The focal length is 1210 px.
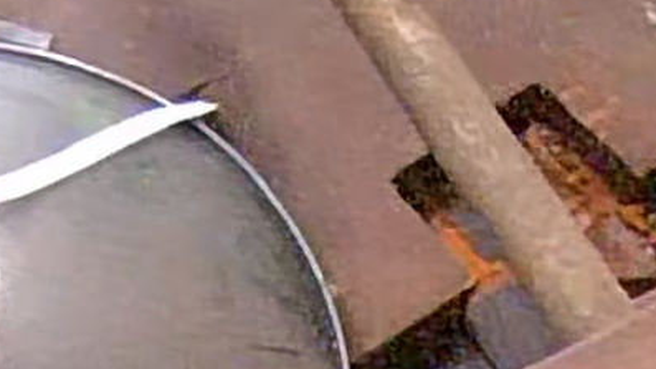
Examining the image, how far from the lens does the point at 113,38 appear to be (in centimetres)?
41.8

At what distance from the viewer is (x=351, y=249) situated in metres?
0.376

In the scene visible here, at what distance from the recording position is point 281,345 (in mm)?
345

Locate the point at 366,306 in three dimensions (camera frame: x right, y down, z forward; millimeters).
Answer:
(11, 37, 366)

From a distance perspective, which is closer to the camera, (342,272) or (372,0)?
(372,0)

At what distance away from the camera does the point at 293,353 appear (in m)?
0.345

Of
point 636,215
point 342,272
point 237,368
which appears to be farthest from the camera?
point 636,215

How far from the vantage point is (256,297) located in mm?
352

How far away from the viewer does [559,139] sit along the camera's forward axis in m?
0.421

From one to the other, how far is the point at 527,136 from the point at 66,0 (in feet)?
0.554

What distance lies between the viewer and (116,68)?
0.409 metres

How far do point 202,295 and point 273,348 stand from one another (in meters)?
0.026

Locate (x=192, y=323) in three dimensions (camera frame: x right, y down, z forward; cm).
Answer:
(-3.9, 4.0, 34.2)

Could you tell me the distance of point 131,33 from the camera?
1.369 feet

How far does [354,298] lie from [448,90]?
0.128 metres

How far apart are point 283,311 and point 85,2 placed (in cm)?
14.4

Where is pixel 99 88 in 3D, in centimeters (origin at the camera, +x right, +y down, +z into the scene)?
(-7.6, -3.2, 39.9)

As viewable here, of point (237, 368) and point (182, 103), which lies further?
point (182, 103)

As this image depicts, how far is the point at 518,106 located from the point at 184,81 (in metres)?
0.115

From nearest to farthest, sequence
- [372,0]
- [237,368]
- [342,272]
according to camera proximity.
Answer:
[372,0] < [237,368] < [342,272]

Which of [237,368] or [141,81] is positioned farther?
[141,81]

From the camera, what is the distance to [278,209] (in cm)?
37.7

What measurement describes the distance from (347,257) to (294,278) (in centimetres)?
2.3
